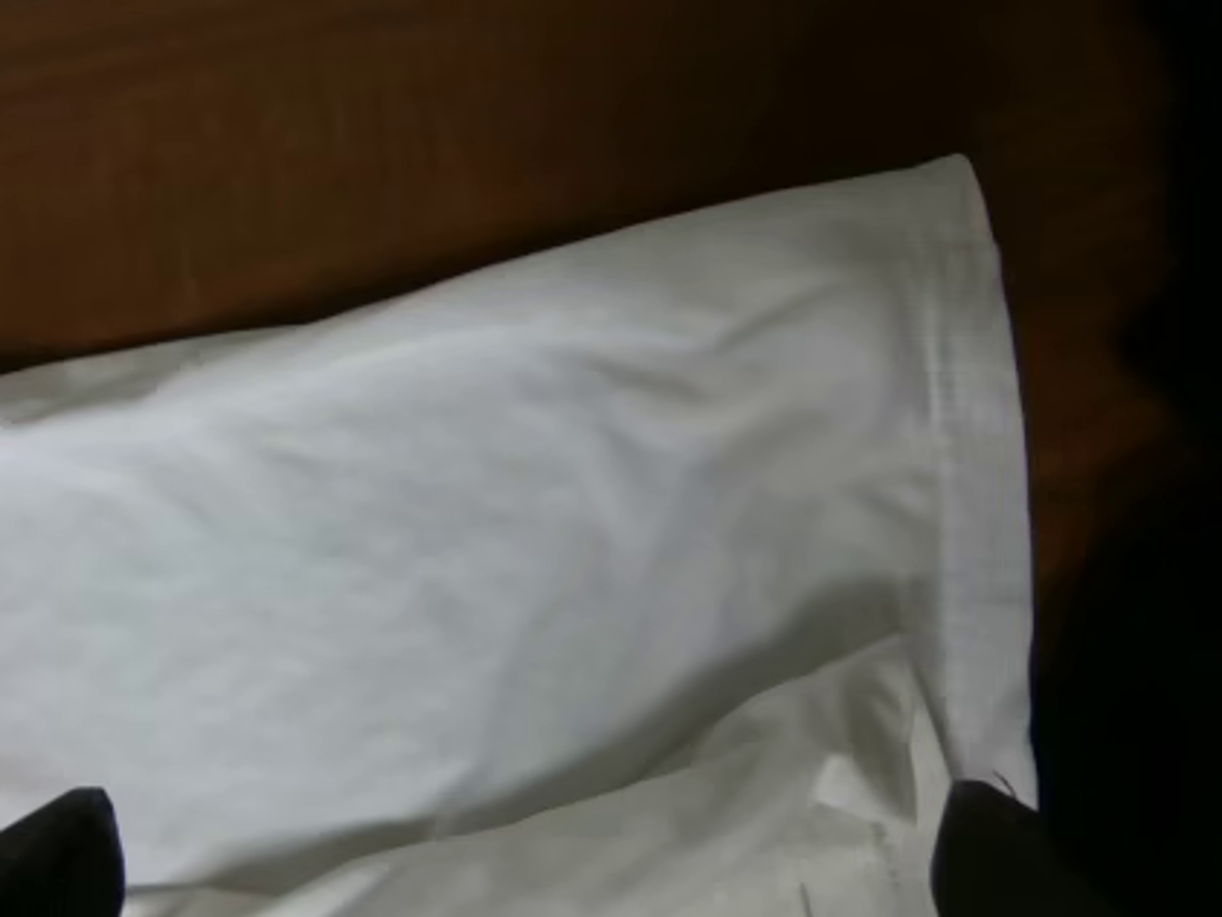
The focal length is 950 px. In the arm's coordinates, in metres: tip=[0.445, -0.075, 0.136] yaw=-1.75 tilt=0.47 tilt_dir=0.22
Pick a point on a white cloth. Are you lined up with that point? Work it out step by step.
White cloth: at (358, 578)
Where the gripper would land: (631, 659)
Offset right in the picture ≈ -0.073 m
Offset up in the picture ≈ 0.018 m
Picture right, in the arm's axes = (cos(yaw), sin(yaw)) = (cos(-1.75), sin(-1.75)) = (-0.178, -0.984)
Picture up, in the arm's axes = (-sin(yaw), cos(yaw)) = (0.984, -0.178)
Move = offset right × picture right + offset up × picture up = -0.073 × (-0.178, -0.984) + 0.018 × (0.984, -0.178) = (0.031, 0.069) m
Goal = tip + move = (0.445, -0.075) + (0.031, 0.069) = (0.476, -0.006) m
Length of the move = √(0.031² + 0.069²) = 0.076 m
Lined up (within 0.02 m)? 0.076 ≥ 0.02, so no
